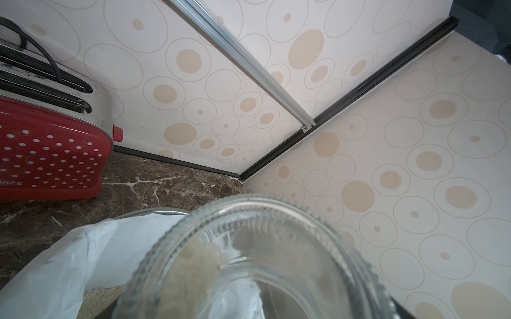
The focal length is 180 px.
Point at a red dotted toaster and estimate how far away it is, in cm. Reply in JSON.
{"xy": [59, 133], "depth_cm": 28.4}
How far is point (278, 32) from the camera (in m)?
0.44
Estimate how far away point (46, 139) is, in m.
0.28
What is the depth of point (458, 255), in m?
0.48
